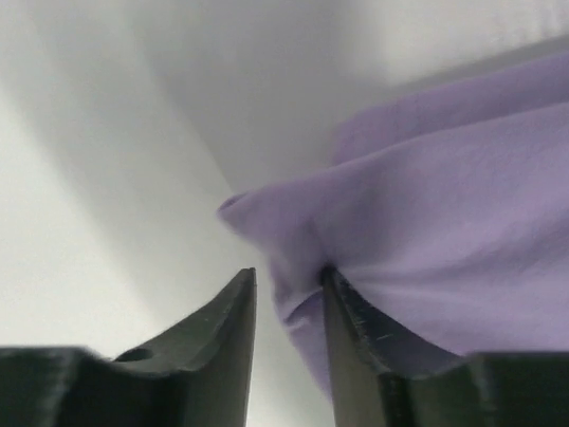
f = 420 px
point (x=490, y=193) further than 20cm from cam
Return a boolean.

False

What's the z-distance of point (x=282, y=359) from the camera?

~19cm.

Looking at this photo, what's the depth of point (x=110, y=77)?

~16cm.

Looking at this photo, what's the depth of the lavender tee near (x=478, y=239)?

~14cm.

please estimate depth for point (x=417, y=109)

~13cm.

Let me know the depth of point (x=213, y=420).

~7cm.

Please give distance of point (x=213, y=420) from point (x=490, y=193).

~11cm.

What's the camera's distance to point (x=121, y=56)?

~16cm.

